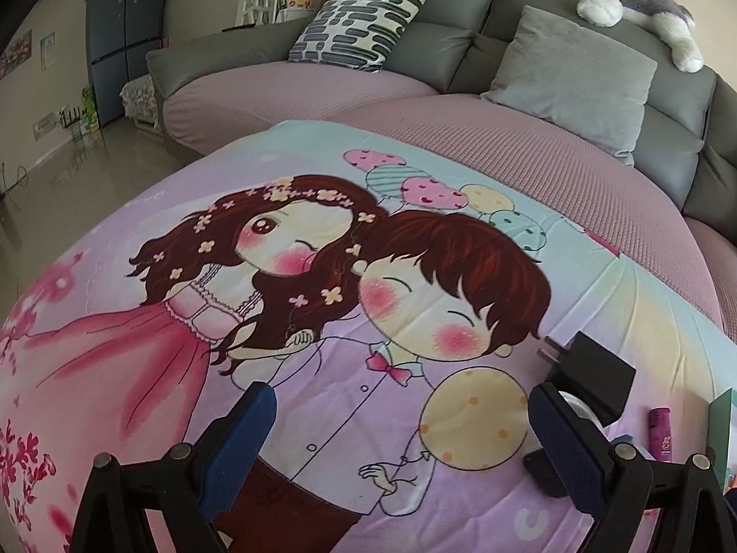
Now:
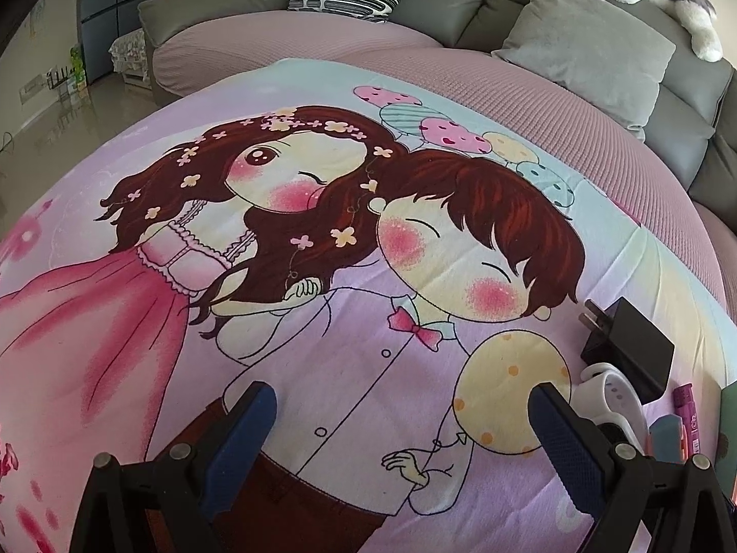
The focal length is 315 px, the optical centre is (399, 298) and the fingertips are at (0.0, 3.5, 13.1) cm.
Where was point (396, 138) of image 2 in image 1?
[378, 202]
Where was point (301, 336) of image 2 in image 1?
[297, 375]
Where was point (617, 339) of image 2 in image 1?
[571, 371]
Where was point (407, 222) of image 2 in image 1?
[384, 280]
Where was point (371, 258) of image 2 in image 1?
[354, 312]
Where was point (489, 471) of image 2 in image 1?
[449, 484]
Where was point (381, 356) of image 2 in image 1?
[360, 391]
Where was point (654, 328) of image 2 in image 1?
[613, 357]
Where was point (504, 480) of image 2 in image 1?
[463, 491]
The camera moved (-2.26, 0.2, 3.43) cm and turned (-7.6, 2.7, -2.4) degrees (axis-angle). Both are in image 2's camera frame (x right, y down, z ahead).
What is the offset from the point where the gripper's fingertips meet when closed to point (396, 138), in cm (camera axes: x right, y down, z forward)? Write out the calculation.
Same point in image 1: (378, 202)
Lens distortion: large, but it has little effect on this depth
Without the rotation = (378, 202) rotated by (7.6, -2.7, 2.4) degrees = (367, 152)
Disparity in x = 367 - 396 = -29 px
Pixels from centre = 367 - 399 = -32 px
Depth = (focal length · move right - pixels from centre · move ahead) / disparity = (315 · (-2.26) - (-32) · 3.43) / (-29) = (-711.9 - (-109.76)) / (-29) = -602.14 / (-29) = 20.8 cm
Right of the camera ≈ -0.3 cm
Down from the camera ≈ -11.6 cm
From the fingertips = (right, down, depth) - fingertips = (-0.3, -11.6, 20.8) - (0.0, 3.5, 13.1) = (-0.3, -15.1, 7.7) cm
Would closing now pinch that exact spot? no
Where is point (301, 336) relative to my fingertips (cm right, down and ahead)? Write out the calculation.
Same point in image 1: (297, 375)
Lens distortion: too large to triangulate
Depth by eye ≈ 12.7 cm
Right of the camera ≈ -4.1 cm
Down from the camera ≈ 1.6 cm
From the fingertips = (right, down, depth) - fingertips = (-4.1, 1.6, 12.7) - (0.0, 3.5, 13.1) = (-4.1, -1.9, -0.4) cm
Would closing now pinch that exact spot? no
